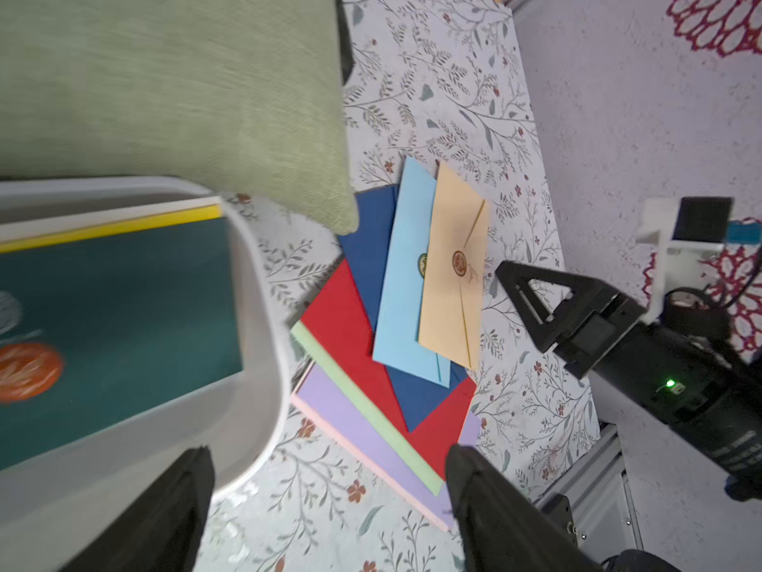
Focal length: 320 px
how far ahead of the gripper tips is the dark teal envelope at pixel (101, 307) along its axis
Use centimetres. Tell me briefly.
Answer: Still 7.2 cm.
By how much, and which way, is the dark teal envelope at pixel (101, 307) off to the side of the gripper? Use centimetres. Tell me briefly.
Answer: Around 11.5 cm left.
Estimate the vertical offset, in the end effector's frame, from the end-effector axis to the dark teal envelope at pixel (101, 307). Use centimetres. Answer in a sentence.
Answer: That's 0.8 cm up, gripper frame.
